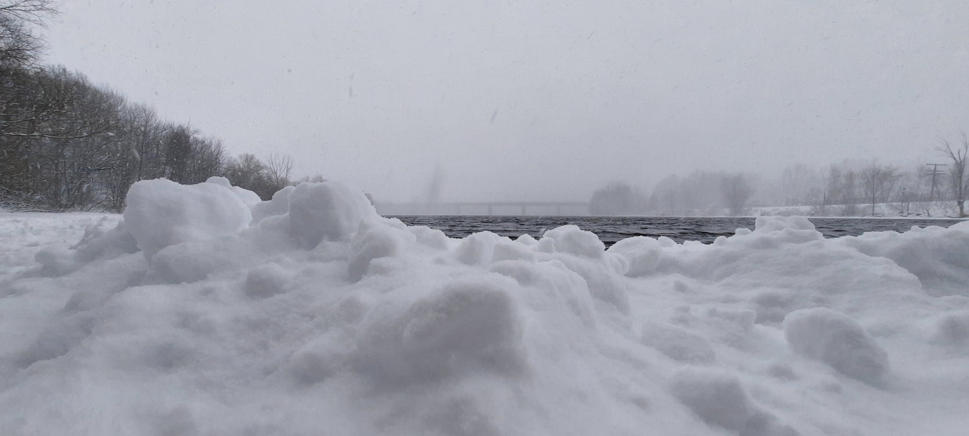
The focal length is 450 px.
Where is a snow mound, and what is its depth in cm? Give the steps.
Position in the image: (181, 213)
Endpoints: (124, 216), (249, 210)
Size in pixels = √((249 - 124)² + (216 - 210)²) = 125 px
True size ≈ 25.0 cm
Distance from the camera = focal length × true size / size in pixels = 450 × 25.0 / 125 = 90.0 cm
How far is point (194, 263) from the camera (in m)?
0.765
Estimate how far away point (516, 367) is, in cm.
54.7
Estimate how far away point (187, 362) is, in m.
0.593
